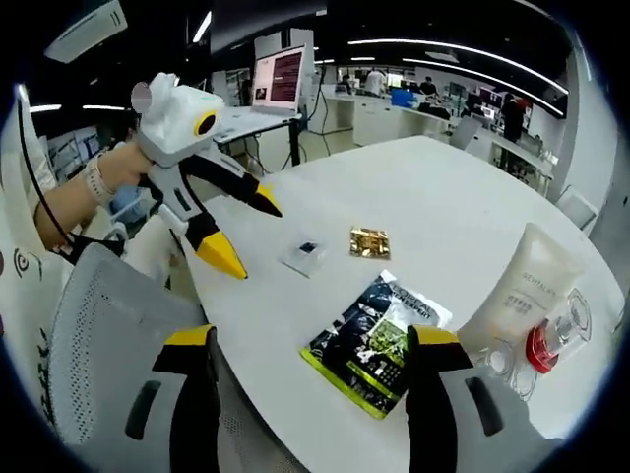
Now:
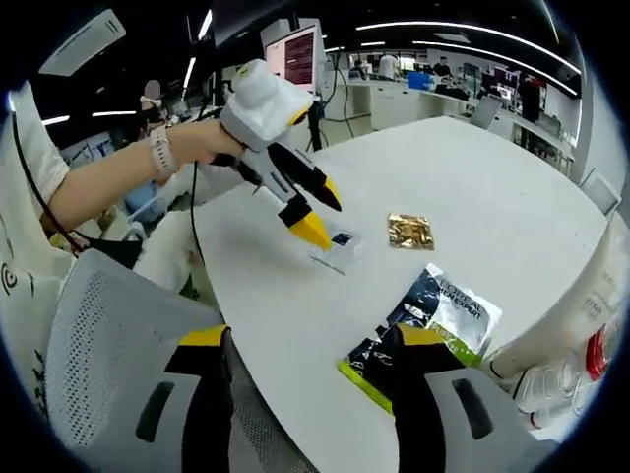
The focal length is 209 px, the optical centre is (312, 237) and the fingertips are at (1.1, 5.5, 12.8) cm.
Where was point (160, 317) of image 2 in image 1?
[149, 308]
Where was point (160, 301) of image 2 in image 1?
[151, 293]
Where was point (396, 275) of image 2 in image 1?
[353, 279]
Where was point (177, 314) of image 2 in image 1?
[163, 306]
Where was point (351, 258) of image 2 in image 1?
[315, 263]
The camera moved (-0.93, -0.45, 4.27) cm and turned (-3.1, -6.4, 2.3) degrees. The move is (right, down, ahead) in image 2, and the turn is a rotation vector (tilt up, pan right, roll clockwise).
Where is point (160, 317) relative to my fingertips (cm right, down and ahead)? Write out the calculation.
In image 1: (149, 308)
Lens distortion: too large to triangulate
Depth ≈ 15.7 cm
Right of the camera ≈ -15.1 cm
Down from the camera ≈ 8.0 cm
From the fingertips = (right, down, depth) - fingertips = (-15.1, 8.0, 15.7) - (1.1, 5.5, 12.8) = (-16.2, 2.5, 2.9) cm
Between the fingers? no
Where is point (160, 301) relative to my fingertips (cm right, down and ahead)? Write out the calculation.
In image 1: (151, 293)
Lens distortion: too large to triangulate
Depth ≈ 16.3 cm
Right of the camera ≈ -15.3 cm
Down from the camera ≈ 6.4 cm
From the fingertips = (right, down, depth) - fingertips = (-15.3, 6.4, 16.3) - (1.1, 5.5, 12.8) = (-16.4, 0.9, 3.5) cm
Between the fingers? no
